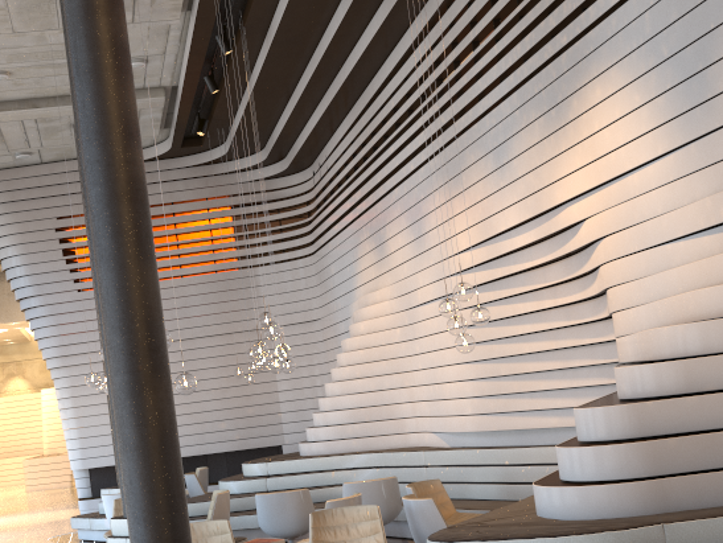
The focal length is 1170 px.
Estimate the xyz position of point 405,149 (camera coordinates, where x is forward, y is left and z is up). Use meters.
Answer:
(13.15, -0.47, 1.33)

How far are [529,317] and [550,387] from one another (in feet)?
2.23

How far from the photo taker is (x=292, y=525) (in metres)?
11.4

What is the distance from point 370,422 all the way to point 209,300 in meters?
6.06

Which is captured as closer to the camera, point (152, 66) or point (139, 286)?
point (139, 286)

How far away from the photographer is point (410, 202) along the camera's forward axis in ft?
43.2

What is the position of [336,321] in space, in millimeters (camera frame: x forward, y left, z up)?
(17698, 386, -767)

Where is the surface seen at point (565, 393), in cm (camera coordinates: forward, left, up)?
(1075, -184, -111)

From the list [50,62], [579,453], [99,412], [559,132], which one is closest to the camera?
[579,453]

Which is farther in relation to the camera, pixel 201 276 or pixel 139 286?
pixel 201 276

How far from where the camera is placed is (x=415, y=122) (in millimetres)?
13113

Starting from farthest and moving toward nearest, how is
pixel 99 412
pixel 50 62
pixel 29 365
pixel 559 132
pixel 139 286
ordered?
pixel 29 365 → pixel 99 412 → pixel 50 62 → pixel 559 132 → pixel 139 286

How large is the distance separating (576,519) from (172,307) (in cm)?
1452

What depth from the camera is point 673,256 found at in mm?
7482

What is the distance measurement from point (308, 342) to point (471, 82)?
8947 millimetres

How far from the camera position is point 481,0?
417 inches

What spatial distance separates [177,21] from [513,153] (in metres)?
4.94

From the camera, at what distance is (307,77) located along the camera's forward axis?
14.9m

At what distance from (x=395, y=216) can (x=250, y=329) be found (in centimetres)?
633

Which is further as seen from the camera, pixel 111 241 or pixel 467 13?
pixel 467 13

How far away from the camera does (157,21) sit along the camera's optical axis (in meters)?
13.1

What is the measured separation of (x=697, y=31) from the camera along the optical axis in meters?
7.02

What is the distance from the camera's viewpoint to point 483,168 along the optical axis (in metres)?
10.7
